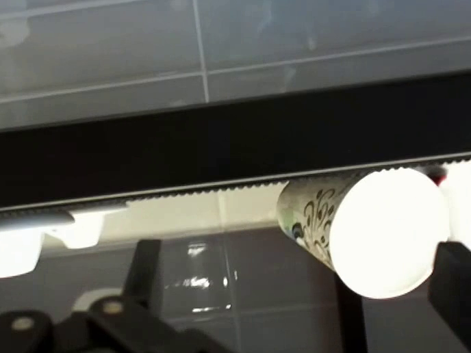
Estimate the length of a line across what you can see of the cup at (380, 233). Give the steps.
True size ≈ 10.7 cm
Opposite edges: (295, 241), (449, 228)
Size in the image = √((449 - 295)² + (241 - 228)²) = 155 px
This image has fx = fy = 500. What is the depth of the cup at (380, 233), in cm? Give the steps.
Depth = focal length · true size / size in the image = 500 · 10.7 / 155 = 34.5 cm
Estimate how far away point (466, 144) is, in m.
0.289
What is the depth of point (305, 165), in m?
0.291
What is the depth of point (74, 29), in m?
0.631
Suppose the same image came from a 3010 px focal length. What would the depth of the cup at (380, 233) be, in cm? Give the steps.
Depth = focal length · true size / size in the image = 3010 · 10.7 / 155 = 207.8 cm
